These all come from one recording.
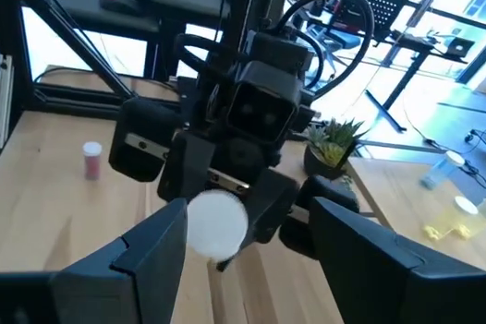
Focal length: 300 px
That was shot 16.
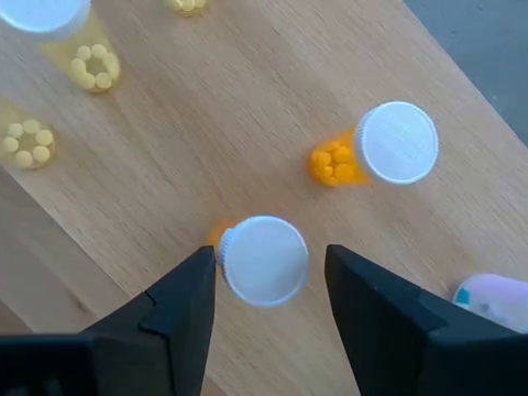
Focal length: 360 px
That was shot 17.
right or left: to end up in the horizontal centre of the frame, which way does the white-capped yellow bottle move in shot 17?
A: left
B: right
B
